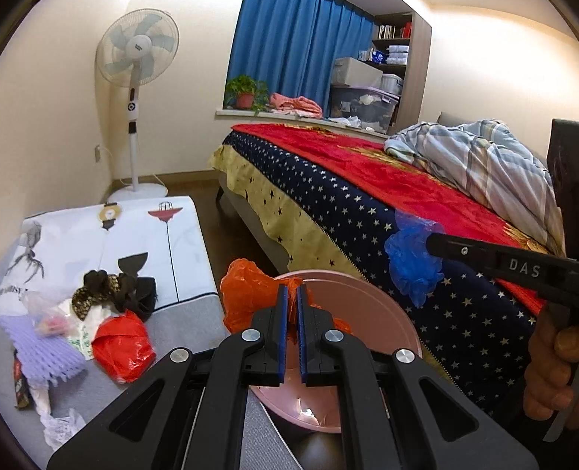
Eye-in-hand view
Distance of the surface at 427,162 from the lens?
70.9 centimetres
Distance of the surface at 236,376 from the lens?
6.1 centimetres
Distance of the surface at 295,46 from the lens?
172.4 centimetres
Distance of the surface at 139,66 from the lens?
71.6 centimetres
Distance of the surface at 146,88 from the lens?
96.8 centimetres
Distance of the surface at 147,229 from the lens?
37.2 centimetres
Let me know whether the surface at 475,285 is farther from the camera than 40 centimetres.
No
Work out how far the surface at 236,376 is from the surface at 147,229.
40.2 centimetres
